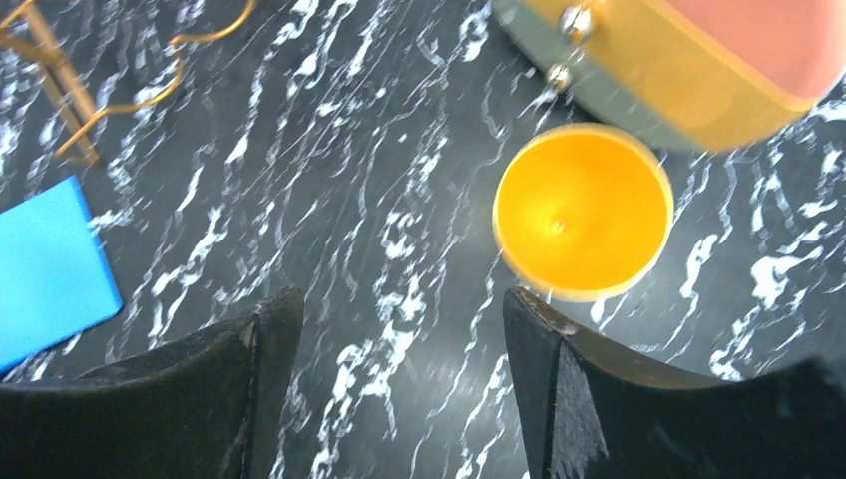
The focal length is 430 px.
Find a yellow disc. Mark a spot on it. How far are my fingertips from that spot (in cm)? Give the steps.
Where the fingertips would meet: pixel (400, 295), depth: about 14.9 cm
Yellow disc: pixel (584, 212), depth: about 23.8 cm
Ahead = object depth - fingertip depth = 23.8 - 14.9 = 8.9 cm
Right of the fingertips: about 9.6 cm
Down from the fingertips: about -3.5 cm
Total distance = sqrt(ahead^2 + right^2 + down^2) = sqrt(8.9^2 + 9.6^2 + (-3.5)^2) = 13.6 cm
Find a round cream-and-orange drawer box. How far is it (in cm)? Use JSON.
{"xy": [698, 70], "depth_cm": 20.7}
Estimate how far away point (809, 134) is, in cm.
33.5
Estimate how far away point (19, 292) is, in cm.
46.9
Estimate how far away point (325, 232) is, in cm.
41.2
